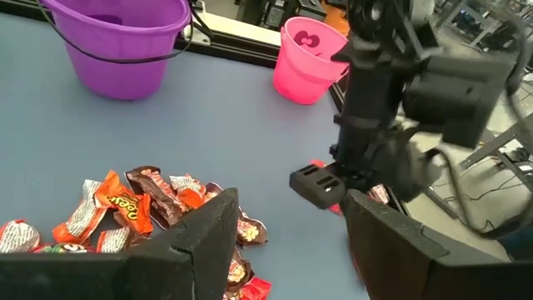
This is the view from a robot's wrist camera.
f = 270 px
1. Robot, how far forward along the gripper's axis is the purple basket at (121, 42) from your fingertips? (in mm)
Looks like 226 mm.
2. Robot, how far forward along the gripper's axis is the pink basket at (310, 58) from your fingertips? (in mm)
Looks like 389 mm.
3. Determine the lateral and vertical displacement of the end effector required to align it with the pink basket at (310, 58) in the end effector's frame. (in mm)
You'd move 60 mm right and 43 mm up.
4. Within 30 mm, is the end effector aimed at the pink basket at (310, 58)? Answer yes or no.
No.
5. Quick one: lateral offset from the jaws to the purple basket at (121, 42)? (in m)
Approximately 0.175 m left.
